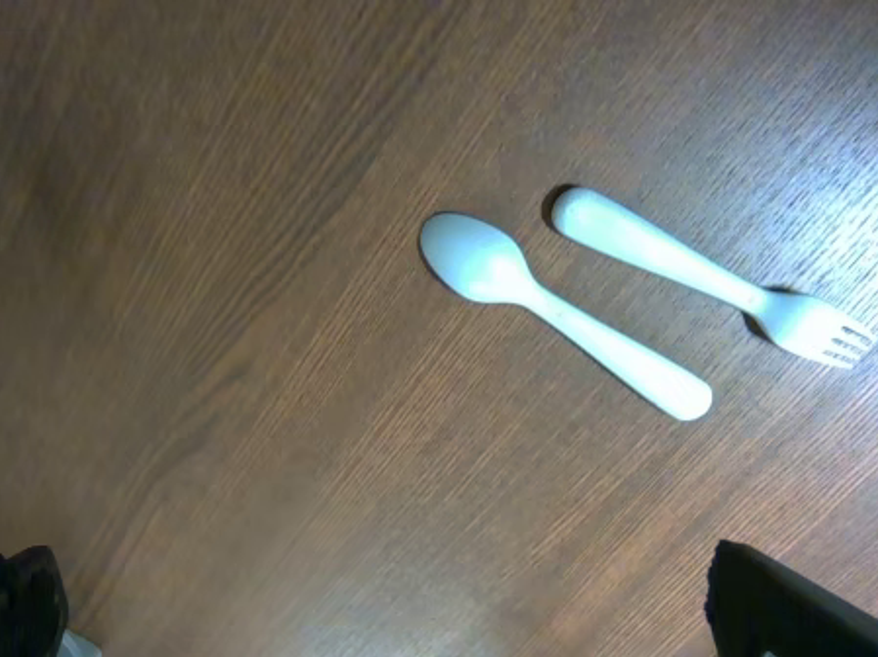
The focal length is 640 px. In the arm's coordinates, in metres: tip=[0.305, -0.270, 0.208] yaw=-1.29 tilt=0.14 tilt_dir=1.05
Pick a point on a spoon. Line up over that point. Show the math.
Spoon: pixel (474, 255)
Spot straight below the gripper: (417, 277)
Error right in the image ≈ 0.025 m
Error up in the image ≈ 0.014 m
Image right, in the arm's axes = (cos(yaw), sin(yaw)) = (cos(-1.29), sin(-1.29)) = (0.277, -0.961)
Image up, in the arm's axes = (-sin(yaw), cos(yaw)) = (0.961, 0.277)
Move = error right × image right + error up × image up = 0.025 × (0.277, -0.961) + 0.014 × (0.961, 0.277) = (0.020, -0.020) m
Goal = tip + move = (0.305, -0.270) + (0.020, -0.020) = (0.325, -0.290) m
Distance to move = √(0.020² + (-0.020)²) = 0.028 m
Lined up before the move (within 0.02 m)? 0.028 ≥ 0.02, so no
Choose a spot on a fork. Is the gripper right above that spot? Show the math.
Fork: pixel (808, 325)
Spot straight below the gripper: (417, 277)
Error right in the image ≈ 0.173 m
Error up in the image ≈ -0.013 m
Image right, in the arm's axes = (cos(yaw), sin(yaw)) = (cos(-1.29), sin(-1.29)) = (0.277, -0.961)
Image up, in the arm's axes = (-sin(yaw), cos(yaw)) = (0.961, 0.277)
Move = error right × image right + error up × image up = 0.173 × (0.277, -0.961) + (-0.013) × (0.961, 0.277) = (0.035, -0.170) m
Goal = tip + move = (0.305, -0.270) + (0.035, -0.170) = (0.340, -0.440) m
Distance to move = √(0.035² + (-0.170)²) = 0.174 m
Lined up (within 0.02 m)? 0.174 ≥ 0.02, so no
